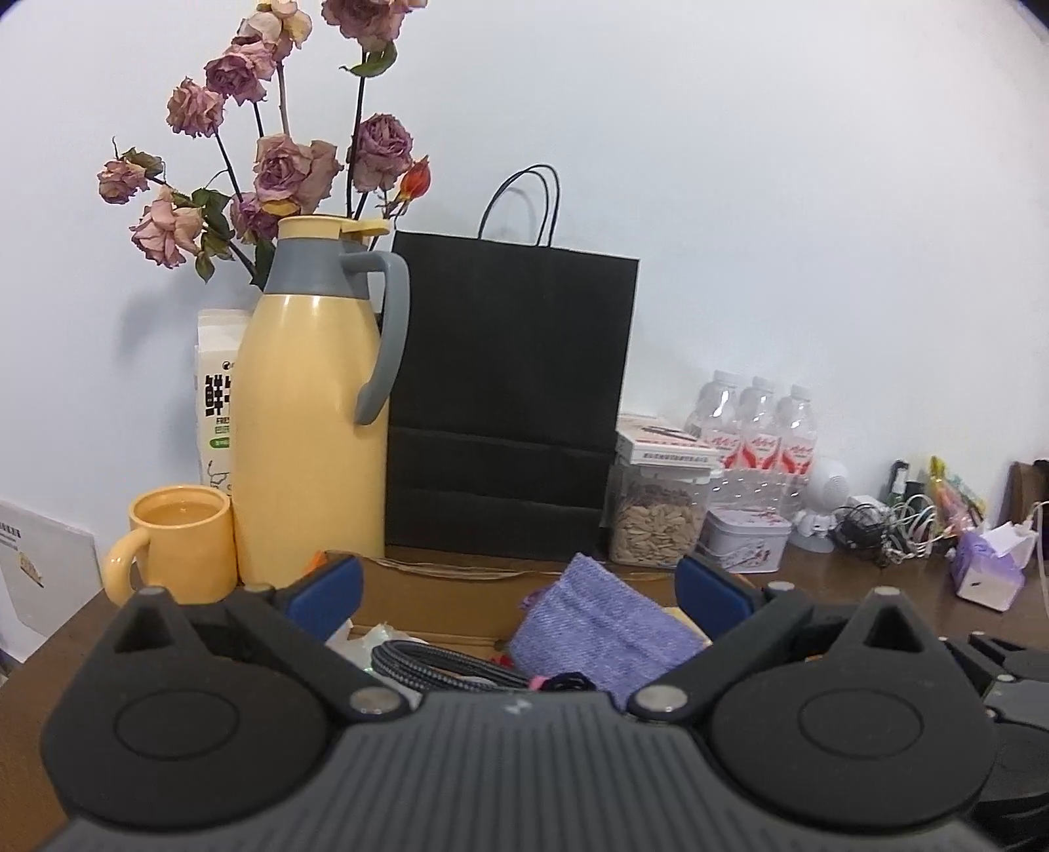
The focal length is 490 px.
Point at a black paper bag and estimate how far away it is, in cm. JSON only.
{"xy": [504, 400], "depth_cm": 49.5}
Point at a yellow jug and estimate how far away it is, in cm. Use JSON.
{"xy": [315, 374], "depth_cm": 33.4}
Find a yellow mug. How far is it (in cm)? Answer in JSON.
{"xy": [180, 539], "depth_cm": 30.7}
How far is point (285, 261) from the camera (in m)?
0.331
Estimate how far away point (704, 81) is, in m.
0.514
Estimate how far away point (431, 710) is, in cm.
5.6
